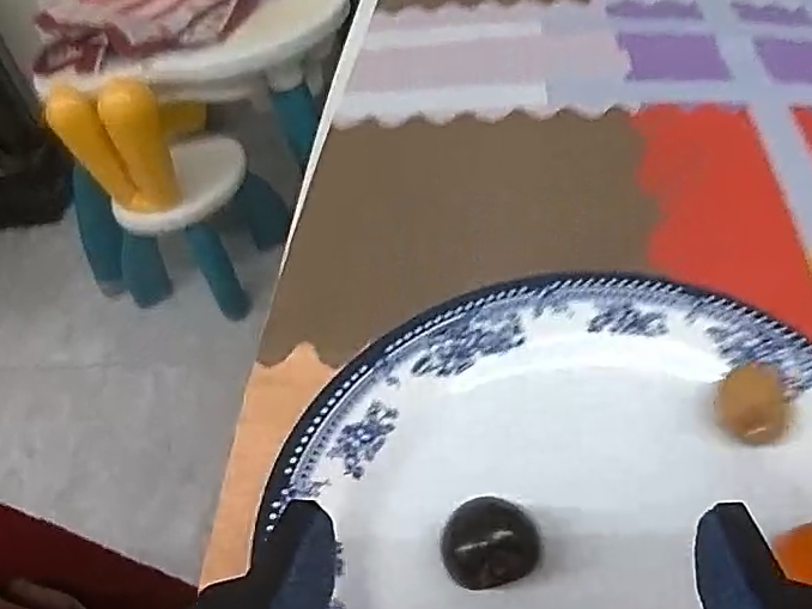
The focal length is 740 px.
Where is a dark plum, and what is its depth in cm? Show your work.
Pixel: (490, 541)
Edges: (440, 552), (541, 532)
Span in the image = sqrt((541 - 440)**2 + (552 - 532)**2) = 103 px
True span ~ 3.0 cm
Distance from the camera = focal length * true span / span in the image = 740 * 3.0 / 103 = 21.6 cm
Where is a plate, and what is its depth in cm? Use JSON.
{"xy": [403, 378], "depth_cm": 26.1}
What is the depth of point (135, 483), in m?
1.07
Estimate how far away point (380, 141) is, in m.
0.38
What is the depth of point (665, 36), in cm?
45.2
